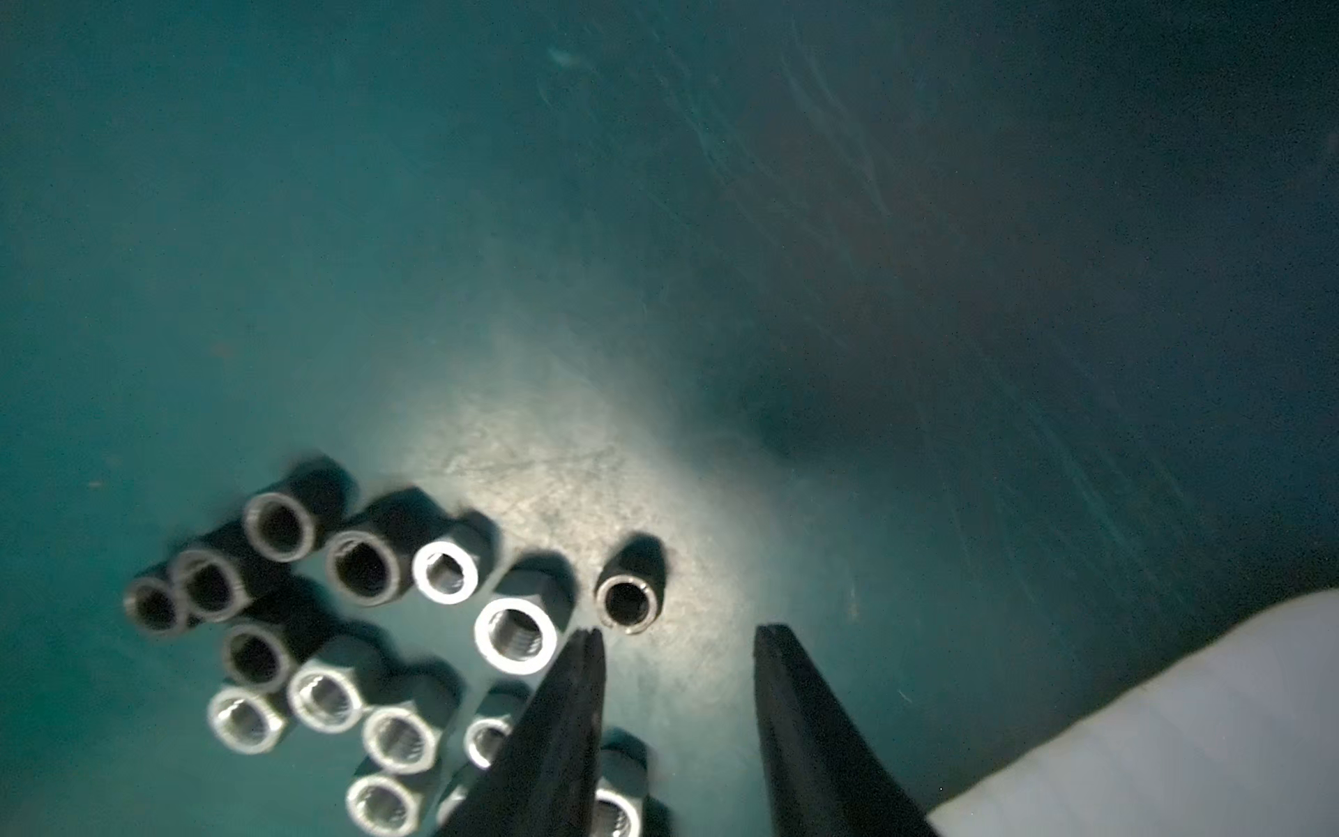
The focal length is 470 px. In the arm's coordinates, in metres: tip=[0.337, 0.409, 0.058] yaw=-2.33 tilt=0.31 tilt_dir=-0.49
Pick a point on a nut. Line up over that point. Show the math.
Nut: pixel (337, 681)
Going straight down, the gripper lands at: (696, 570)
Gap right in the image ~ -0.115 m
Gap up in the image ~ -0.040 m
Image right, in the arm's axes = (cos(yaw), sin(yaw)) = (cos(-2.33), sin(-2.33)) = (-0.688, -0.725)
Image up, in the arm's axes = (-sin(yaw), cos(yaw)) = (0.725, -0.688)
Move = gap right * image right + gap up * image up = -0.115 * (-0.688, -0.725) + (-0.040) * (0.725, -0.688) = (0.050, 0.111) m
Goal = tip + move = (0.337, 0.409) + (0.050, 0.111) = (0.387, 0.520) m
Distance to move = sqrt(0.050**2 + 0.111**2) = 0.122 m
Lined up already (within 0.02 m)? 0.122 >= 0.02, so no
